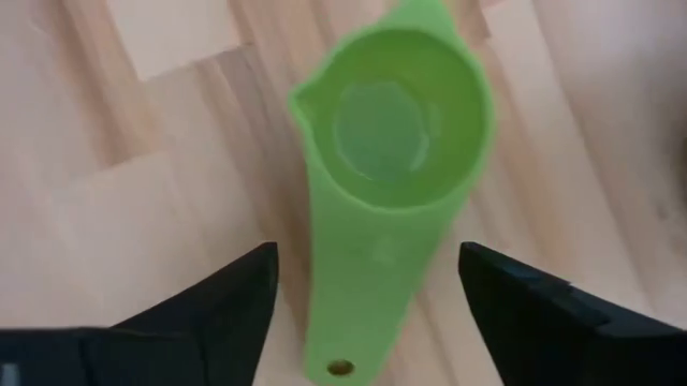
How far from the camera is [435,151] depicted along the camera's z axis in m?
0.123

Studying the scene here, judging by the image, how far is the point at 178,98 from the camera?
13.2 centimetres

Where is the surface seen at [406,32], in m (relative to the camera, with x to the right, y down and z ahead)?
(0.019, -0.050, 0.106)

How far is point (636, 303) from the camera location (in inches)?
6.06

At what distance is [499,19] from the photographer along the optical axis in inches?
5.78

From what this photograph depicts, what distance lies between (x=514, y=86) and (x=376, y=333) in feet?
0.381

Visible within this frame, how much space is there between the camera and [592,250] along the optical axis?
0.497ft

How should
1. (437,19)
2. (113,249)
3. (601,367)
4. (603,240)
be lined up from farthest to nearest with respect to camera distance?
(603,240) → (113,249) → (437,19) → (601,367)

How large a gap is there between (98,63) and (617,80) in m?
0.214

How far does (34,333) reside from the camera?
1.37 inches

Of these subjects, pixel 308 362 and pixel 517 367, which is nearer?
pixel 517 367

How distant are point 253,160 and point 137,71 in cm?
5.4

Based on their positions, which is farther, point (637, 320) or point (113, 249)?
point (113, 249)

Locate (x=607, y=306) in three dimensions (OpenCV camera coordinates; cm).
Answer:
(5.1, 2.2, 6.7)

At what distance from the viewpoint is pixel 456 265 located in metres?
0.145

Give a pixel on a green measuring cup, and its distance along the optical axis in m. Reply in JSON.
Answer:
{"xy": [389, 135], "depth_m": 0.126}

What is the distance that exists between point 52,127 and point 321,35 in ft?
0.348

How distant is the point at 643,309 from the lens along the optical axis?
0.507 ft
